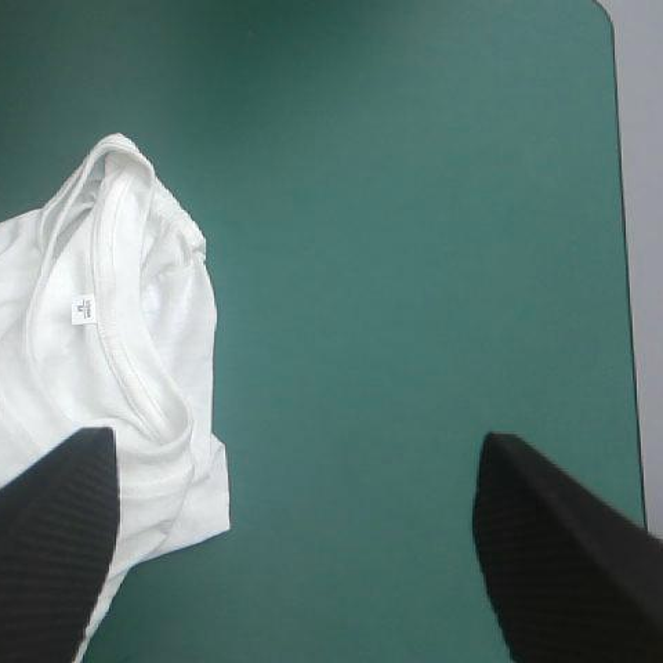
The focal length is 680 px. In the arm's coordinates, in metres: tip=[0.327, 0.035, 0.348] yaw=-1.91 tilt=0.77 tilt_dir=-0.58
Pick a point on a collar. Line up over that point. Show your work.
Collar: pixel (129, 333)
Spot straight below the gripper: (175, 539)
Offset right in the picture ≈ -0.035 m
Offset up in the picture ≈ 0.105 m
Picture right, in the arm's axes = (cos(yaw), sin(yaw)) = (cos(-1.91), sin(-1.91)) = (-0.333, -0.943)
Picture up, in the arm's axes = (-sin(yaw), cos(yaw)) = (0.943, -0.333)
Move = offset right × picture right + offset up × picture up = -0.035 × (-0.333, -0.943) + 0.105 × (0.943, -0.333) = (0.111, -0.002) m
Goal = tip + move = (0.327, 0.035) + (0.111, -0.002) = (0.438, 0.033) m
Distance to move = √(0.111² + (-0.002)²) = 0.111 m
Already lined up (within 0.02 m)? 0.111 ≥ 0.02, so no
